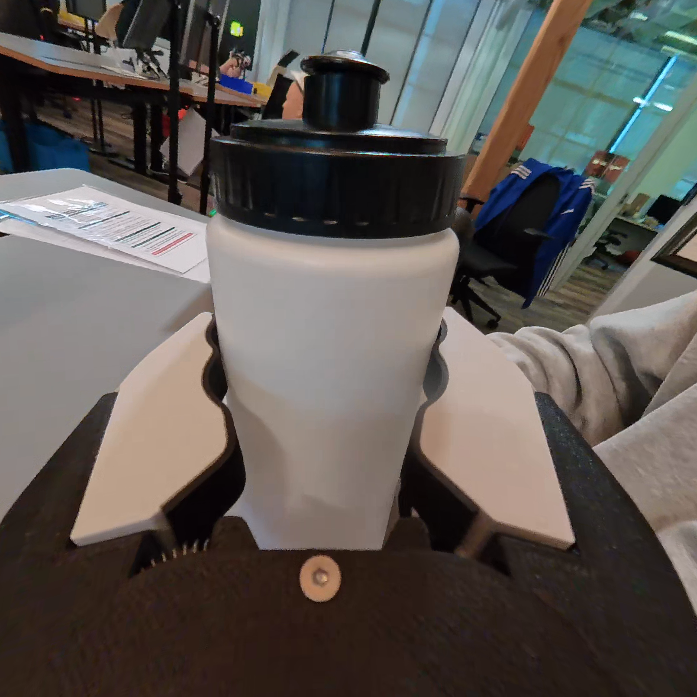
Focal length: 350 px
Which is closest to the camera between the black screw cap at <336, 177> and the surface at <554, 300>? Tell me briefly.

The black screw cap at <336, 177>, by the look of it.

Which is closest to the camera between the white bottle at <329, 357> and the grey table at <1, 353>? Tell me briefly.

The white bottle, by the look of it.

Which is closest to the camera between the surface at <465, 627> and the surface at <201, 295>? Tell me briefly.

The surface at <465, 627>, by the look of it.

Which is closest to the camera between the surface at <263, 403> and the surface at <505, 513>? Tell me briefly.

The surface at <505, 513>, by the look of it.

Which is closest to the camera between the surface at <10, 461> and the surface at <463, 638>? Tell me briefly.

The surface at <463, 638>, by the look of it.

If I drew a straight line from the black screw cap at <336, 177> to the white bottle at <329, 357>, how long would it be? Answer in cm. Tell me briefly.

The distance is about 4 centimetres.

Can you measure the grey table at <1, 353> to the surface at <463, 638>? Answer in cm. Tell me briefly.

Close to 40 centimetres.

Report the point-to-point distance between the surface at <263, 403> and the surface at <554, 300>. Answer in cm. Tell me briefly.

I'd say 400 centimetres.

